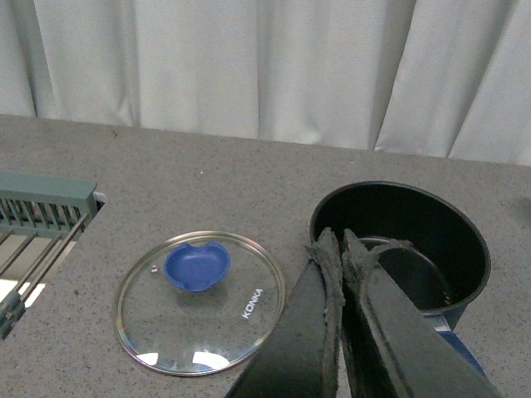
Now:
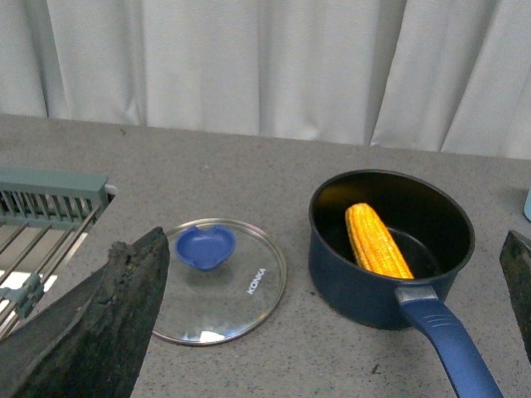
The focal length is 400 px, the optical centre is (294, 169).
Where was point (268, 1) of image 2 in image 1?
out of view
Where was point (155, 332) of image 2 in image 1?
[141, 362]
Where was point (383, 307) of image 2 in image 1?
hidden
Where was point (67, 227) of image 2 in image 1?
[54, 235]
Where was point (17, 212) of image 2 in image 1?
[1, 219]
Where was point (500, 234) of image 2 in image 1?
[513, 250]
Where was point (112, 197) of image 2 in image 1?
[101, 204]
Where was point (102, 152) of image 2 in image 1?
[92, 155]
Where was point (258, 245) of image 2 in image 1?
[254, 261]
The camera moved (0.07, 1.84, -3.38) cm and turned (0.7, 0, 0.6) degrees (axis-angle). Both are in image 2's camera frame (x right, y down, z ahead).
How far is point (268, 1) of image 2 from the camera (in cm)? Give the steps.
Same point in image 1: out of view, so can't triangulate
Depth by eye ≈ 60.0 cm
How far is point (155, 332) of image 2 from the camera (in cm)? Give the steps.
Same point in image 1: (141, 362)
Lens distortion: small
Without the rotation = (141, 362) rotated by (-0.7, 0, -0.6) degrees = (142, 370)
Disparity in y = 370 - 332 = 38 px
Pixels from centre = 370 - 169 = 201 px
Depth = (focal length * move down - pixels from centre * move ahead) / disparity = (400 * 1.84 - 201 * (-3.38)) / 38 = (736 - (-679.38)) / 38 = 1415.38 / 38 = 37.2 cm
